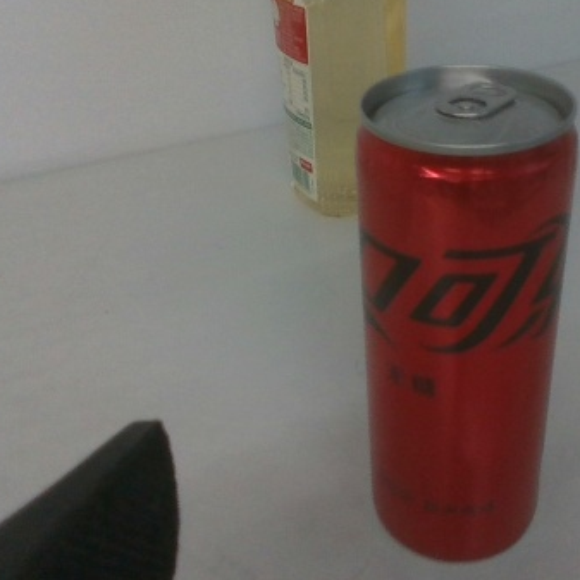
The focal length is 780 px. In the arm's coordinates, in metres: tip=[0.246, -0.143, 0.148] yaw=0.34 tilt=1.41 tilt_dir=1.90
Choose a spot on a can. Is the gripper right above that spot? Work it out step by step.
Can: at (465, 138)
Spot straight below the gripper: below the image
Error right in the image ≈ 0.014 m
Error up in the image ≈ 0.078 m
Image right, in the arm's axes = (cos(yaw), sin(yaw)) = (cos(0.34), sin(0.34)) = (0.943, 0.333)
Image up, in the arm's axes = (-sin(yaw), cos(yaw)) = (-0.333, 0.943)
Move = error right × image right + error up × image up = 0.014 × (0.943, 0.333) + 0.078 × (-0.333, 0.943) = (-0.013, 0.078) m
Goal = tip + move = (0.246, -0.143) + (-0.013, 0.078) = (0.233, -0.065) m
Distance to move = √((-0.013)² + 0.078²) = 0.079 m
Lined up (within 0.02 m)? 0.079 ≥ 0.02, so no
